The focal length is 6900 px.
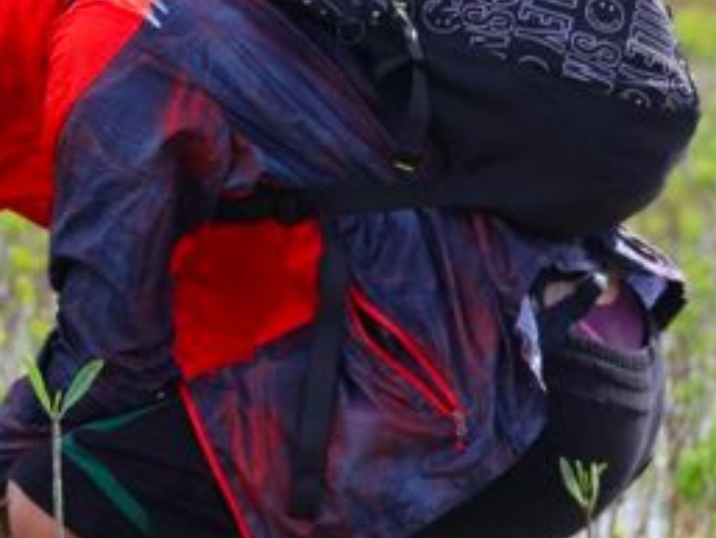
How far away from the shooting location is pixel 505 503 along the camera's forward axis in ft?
25.2

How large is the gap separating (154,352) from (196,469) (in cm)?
22

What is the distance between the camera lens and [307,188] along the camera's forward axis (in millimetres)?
7248

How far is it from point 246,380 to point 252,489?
11 cm

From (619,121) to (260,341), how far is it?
453mm

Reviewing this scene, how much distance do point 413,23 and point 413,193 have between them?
186 mm

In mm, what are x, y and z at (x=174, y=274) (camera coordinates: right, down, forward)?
(-197, 6, 7409)

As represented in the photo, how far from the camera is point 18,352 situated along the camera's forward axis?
1211 centimetres

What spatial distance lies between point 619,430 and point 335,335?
0.58m

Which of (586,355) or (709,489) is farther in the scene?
(709,489)

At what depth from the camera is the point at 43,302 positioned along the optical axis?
42.3 feet

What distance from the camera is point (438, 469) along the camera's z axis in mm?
7331

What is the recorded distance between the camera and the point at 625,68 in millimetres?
7172

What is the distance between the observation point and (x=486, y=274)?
7.32 meters

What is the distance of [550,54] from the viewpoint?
7.13 m

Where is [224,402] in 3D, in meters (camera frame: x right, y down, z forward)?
(-0.14, 0.14, 7.28)

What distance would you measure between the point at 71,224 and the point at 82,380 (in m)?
0.38

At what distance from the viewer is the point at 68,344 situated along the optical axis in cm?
734

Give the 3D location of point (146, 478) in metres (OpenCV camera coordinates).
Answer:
(-0.23, 0.23, 7.45)

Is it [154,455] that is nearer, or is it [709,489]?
[154,455]
